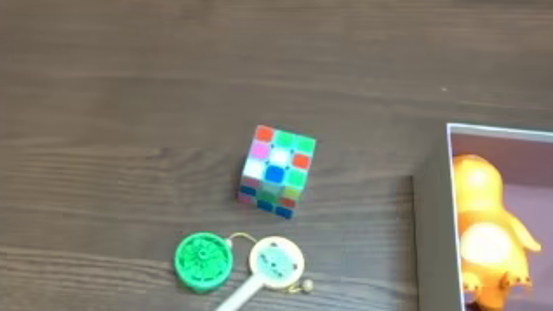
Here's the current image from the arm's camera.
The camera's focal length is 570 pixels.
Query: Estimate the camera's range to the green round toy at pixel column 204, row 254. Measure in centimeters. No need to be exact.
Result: Somewhere near 51 cm.
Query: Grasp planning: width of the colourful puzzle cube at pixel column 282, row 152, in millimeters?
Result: 57 mm, roughly.
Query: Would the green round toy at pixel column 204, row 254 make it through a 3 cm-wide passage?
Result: No.
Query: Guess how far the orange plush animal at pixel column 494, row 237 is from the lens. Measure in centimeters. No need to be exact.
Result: The orange plush animal at pixel column 494, row 237 sits about 47 cm away.
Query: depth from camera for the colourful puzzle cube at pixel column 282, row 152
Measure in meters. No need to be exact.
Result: 0.51 m from the camera.
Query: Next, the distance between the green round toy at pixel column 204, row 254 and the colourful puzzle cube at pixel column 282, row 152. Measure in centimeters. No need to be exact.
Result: Looks like 12 cm.
